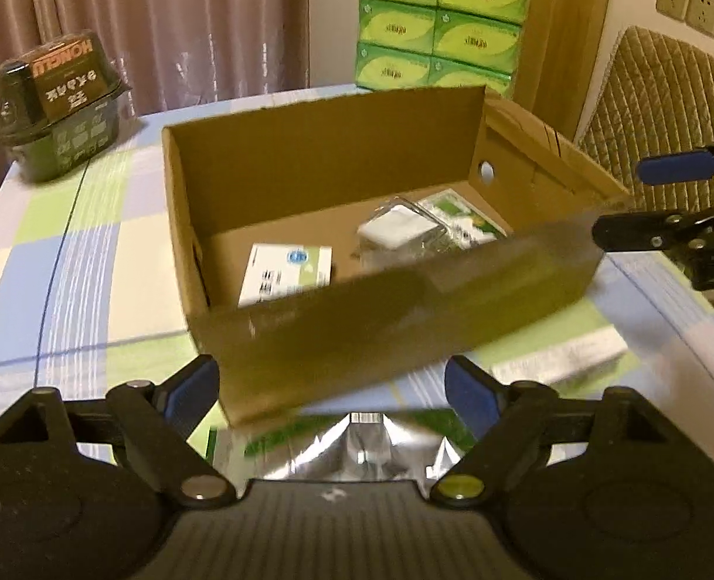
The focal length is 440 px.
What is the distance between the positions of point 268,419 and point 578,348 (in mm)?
233

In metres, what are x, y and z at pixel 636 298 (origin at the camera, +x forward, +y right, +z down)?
(0.392, 0.293, 0.014)

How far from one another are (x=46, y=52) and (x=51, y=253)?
0.257m

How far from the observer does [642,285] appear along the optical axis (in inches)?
16.00

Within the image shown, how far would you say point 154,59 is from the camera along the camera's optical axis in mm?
1185

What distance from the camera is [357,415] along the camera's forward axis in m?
0.239

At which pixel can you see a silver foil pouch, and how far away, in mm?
[342, 449], 234 mm

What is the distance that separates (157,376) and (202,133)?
20.2 centimetres

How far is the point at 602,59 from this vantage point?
33.21 inches

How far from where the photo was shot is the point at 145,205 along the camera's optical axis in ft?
1.486

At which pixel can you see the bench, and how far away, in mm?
(49, 258), 382 mm

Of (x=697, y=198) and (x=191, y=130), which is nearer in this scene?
(x=191, y=130)

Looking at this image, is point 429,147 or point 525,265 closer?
point 525,265

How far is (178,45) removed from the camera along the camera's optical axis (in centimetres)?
119.2

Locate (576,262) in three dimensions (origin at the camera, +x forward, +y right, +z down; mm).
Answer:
(318, 175, -20)

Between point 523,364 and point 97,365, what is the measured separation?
0.327m

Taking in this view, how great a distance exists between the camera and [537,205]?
40.5 centimetres

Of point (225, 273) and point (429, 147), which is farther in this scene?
point (429, 147)

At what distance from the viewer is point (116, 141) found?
1.817 feet
